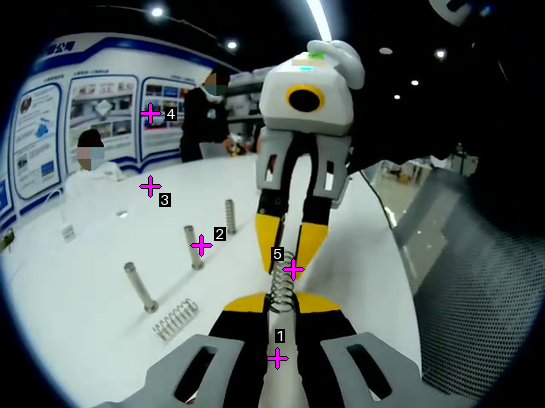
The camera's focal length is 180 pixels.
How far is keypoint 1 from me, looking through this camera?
roughly 4 in
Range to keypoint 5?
roughly 5 in
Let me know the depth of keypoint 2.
roughly 10 in
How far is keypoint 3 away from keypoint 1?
roughly 28 in
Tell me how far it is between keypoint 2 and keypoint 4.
roughly 91 in
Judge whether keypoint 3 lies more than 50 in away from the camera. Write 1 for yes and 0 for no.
0
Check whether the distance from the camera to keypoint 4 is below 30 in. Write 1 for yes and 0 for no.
0
